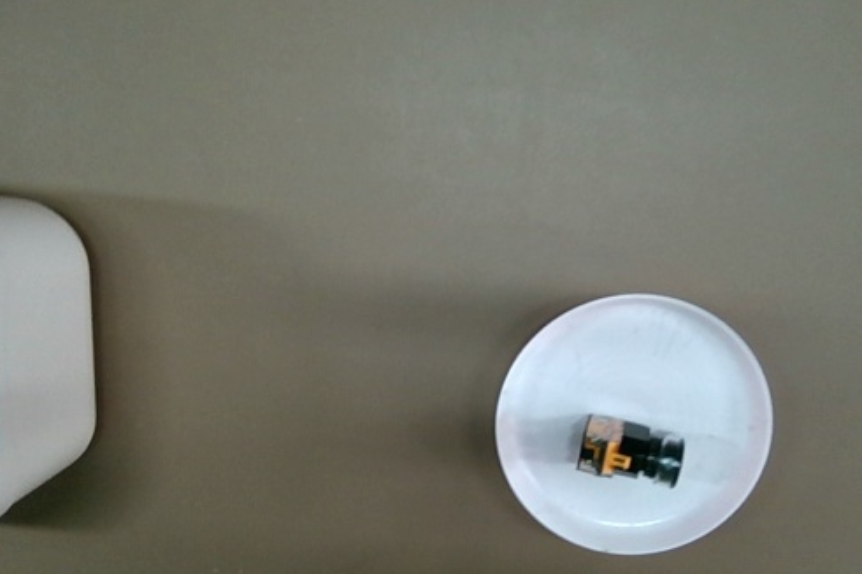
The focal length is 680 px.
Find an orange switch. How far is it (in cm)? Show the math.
Position in the image: (627, 450)
Opposite edges: (582, 442), (682, 462)
Span in pixels = √((682 - 582)² + (462 - 442)²) = 102 px
Actual span ≈ 6.5 cm
Distance from the camera = focal length × actual span / span in pixels = 680 × 6.5 / 102 = 43.3 cm
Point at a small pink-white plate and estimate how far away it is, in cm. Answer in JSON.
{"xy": [636, 357], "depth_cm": 46.5}
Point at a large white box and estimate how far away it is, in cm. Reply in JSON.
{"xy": [4, 357], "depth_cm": 37.2}
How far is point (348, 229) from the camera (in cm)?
46.2
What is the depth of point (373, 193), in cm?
45.5
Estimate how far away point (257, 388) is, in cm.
49.2
